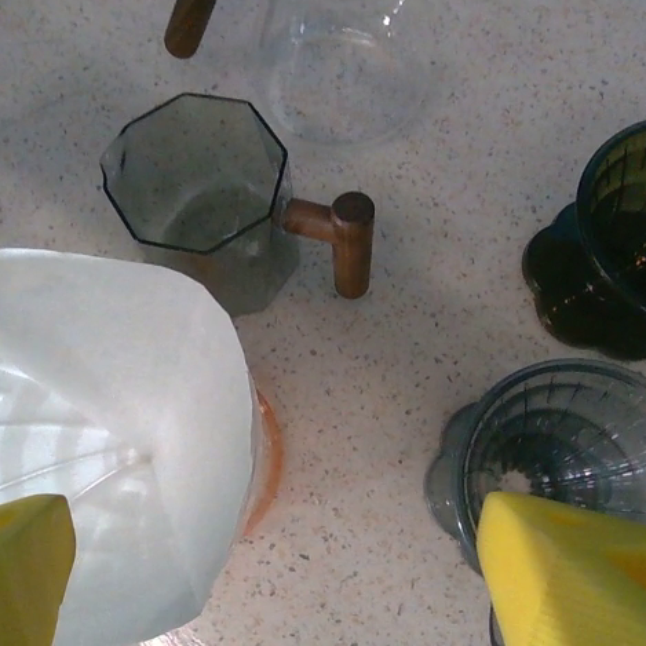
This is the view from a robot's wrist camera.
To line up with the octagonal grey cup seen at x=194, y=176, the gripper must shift left.
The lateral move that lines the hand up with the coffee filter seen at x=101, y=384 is 4.8 centimetres left.
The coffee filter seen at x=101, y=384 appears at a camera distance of 15.2 centimetres.
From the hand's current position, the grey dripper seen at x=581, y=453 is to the right.
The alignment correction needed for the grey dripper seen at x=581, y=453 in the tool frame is 14.5 centimetres right and 9.4 centimetres down.
